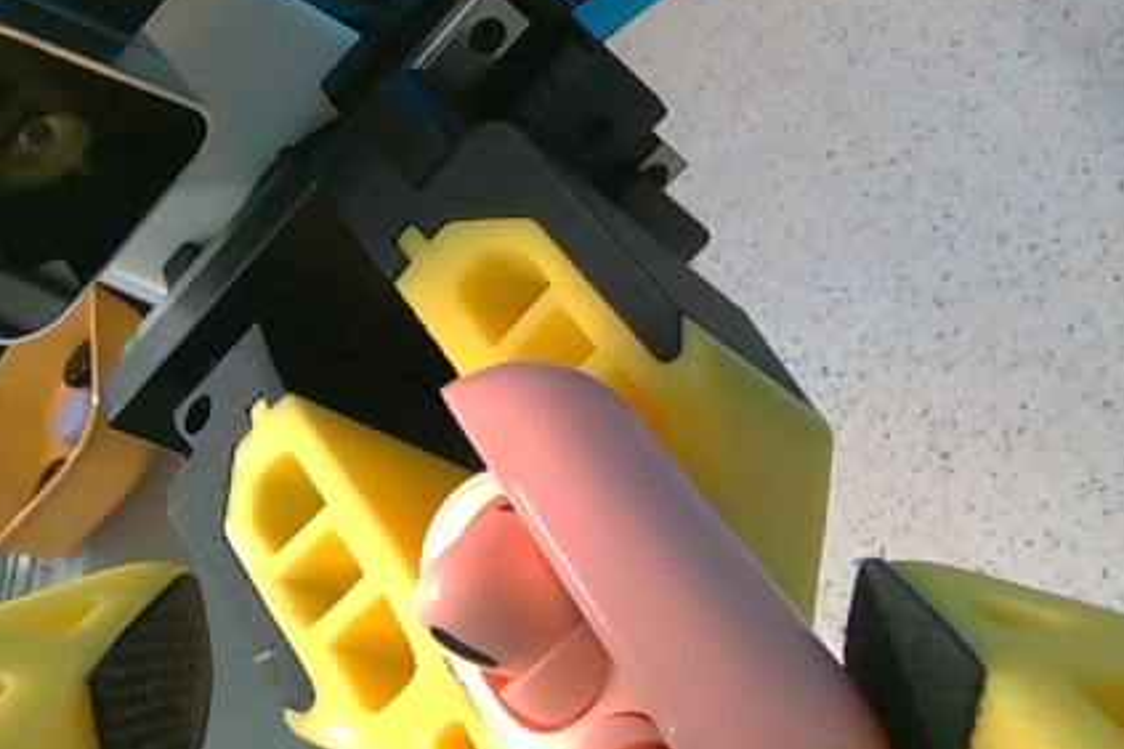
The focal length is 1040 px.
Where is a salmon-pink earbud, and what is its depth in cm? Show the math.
Position in the image: (492, 601)
Edges: (449, 548), (593, 701)
Size in pixels = sqrt((593 - 449)**2 + (701 - 548)**2) = 210 px
Actual size ~ 1.9 cm
Depth = focal length * actual size / size in pixels = 1040 * 1.9 / 210 = 9.4 cm
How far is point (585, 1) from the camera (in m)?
0.765
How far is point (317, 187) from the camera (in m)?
0.158
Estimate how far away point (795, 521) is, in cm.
13.0
